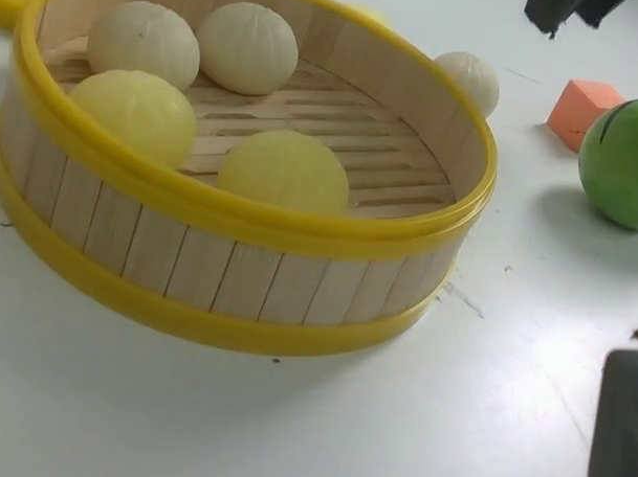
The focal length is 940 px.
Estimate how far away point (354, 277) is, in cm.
36.0
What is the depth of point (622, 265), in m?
0.526
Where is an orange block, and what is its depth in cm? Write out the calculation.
Location: (590, 97)
Edges: (556, 133), (604, 83)
Size in the image = √((604 − 556)² + (133 − 83)²) = 69 px
Actual size ≈ 4.6 cm
Depth = focal length × actual size / size in the image = 940 × 4.6 / 69 = 62.7 cm
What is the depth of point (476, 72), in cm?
57.9
